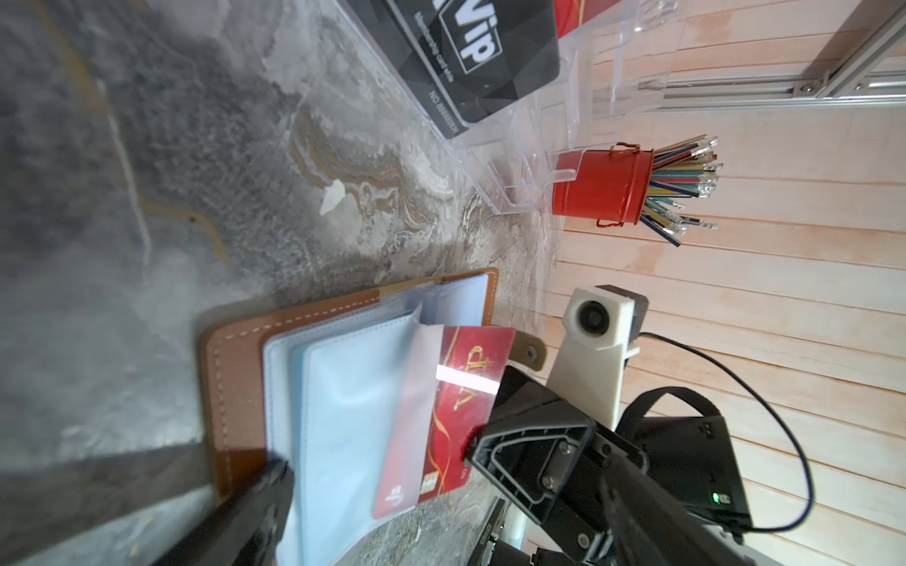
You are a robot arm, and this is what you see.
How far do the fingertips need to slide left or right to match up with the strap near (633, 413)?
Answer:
right by 6.2 in
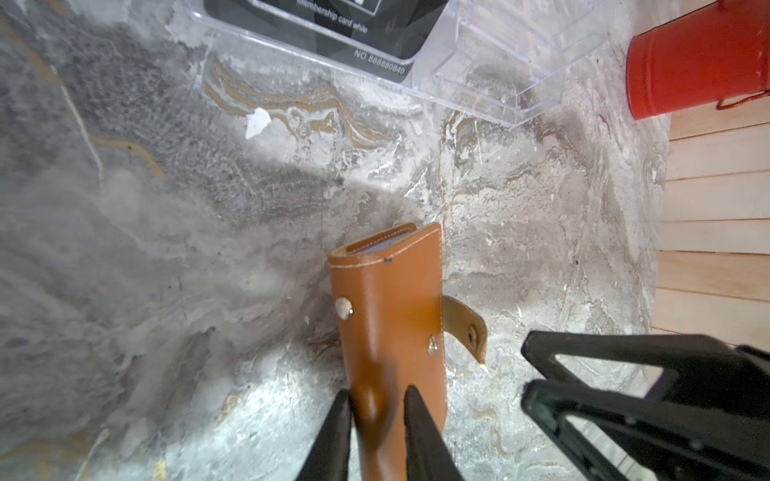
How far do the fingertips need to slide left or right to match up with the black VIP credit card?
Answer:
right by 0.2 in
